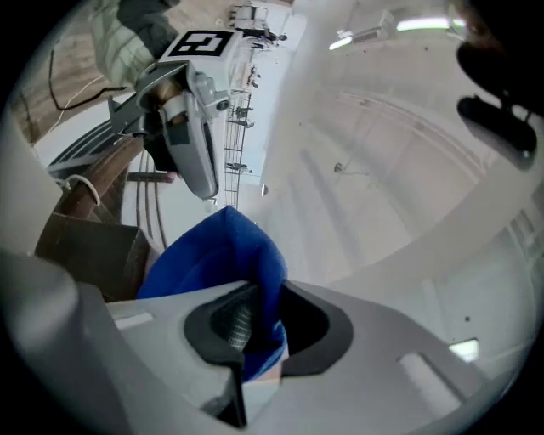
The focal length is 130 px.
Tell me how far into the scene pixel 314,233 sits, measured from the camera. About 3.41 m from the camera.
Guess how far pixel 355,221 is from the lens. Estimated at 2.31 m.
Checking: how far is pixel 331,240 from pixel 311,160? Approximately 2.53 m.
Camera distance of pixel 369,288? Roughly 0.67 m.
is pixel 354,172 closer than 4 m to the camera yes
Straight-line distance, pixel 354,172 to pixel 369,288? Approximately 2.46 m.
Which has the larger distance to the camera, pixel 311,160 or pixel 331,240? My answer is pixel 311,160.
